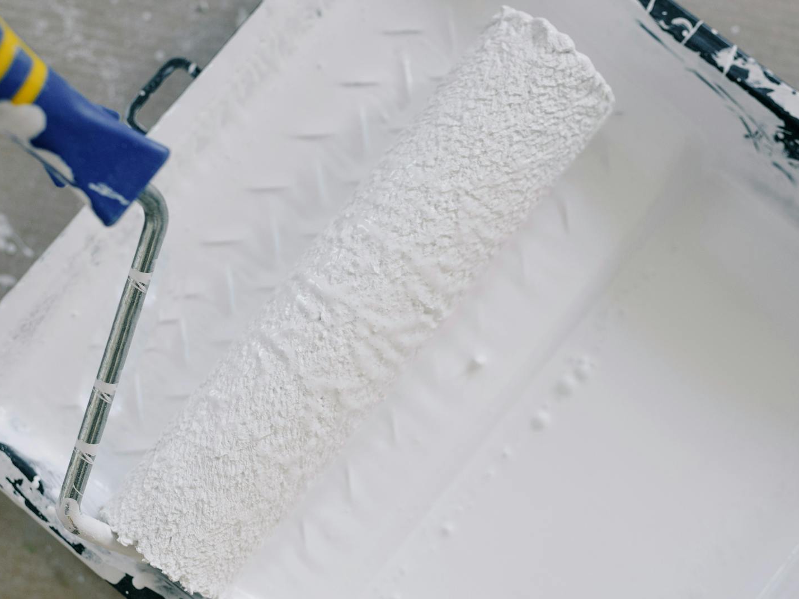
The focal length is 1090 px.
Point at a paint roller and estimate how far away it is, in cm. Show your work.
Position in the image: (360, 301)
Opposite edges: (154, 562), (570, 43)
Size in pixels = sqrt((570 - 154)^2 + (562 - 43)^2) = 665 px
Actual size: about 23.0 cm
Depth = focal length * actual size / size in pixels = 1090 * 23.0 / 665 = 37.7 cm
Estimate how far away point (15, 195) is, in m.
0.463
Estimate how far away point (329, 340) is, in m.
0.371
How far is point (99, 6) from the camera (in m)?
0.468
